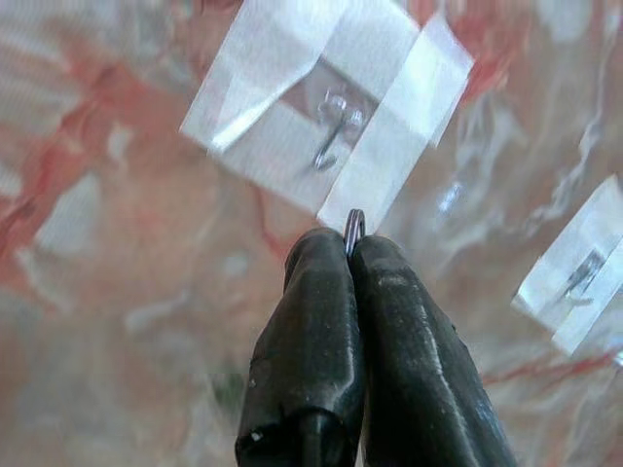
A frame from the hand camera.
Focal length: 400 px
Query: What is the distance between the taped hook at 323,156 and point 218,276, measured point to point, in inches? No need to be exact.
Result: 3
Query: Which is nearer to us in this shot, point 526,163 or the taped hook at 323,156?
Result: taped hook at 323,156
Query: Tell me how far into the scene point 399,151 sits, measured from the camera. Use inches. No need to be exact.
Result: 7
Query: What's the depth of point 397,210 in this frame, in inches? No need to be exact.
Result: 8
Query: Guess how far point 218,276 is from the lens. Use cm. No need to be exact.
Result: 17
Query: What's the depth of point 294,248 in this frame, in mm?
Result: 98
